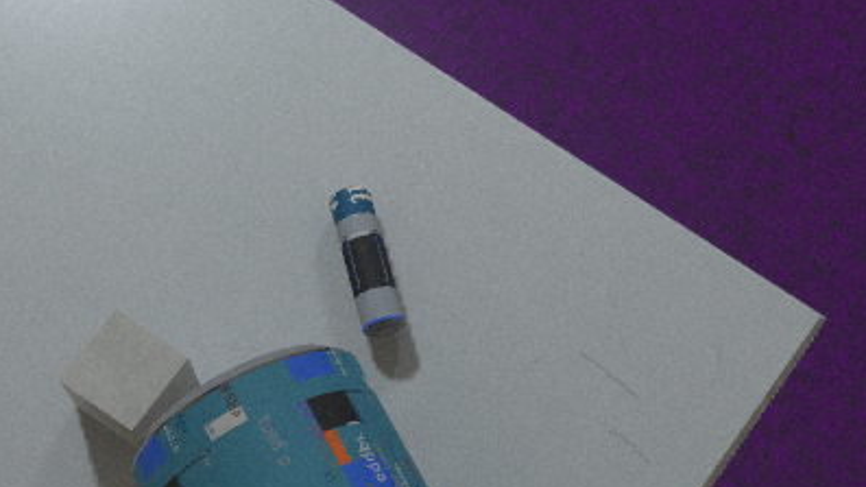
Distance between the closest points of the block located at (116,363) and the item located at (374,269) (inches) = 2.2
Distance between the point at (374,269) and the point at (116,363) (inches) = 3.5
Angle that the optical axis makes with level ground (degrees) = 66
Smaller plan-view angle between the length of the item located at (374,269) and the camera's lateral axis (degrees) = 75
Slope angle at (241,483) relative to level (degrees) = 17
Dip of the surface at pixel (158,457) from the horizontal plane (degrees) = 49
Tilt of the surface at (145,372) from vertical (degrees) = 90
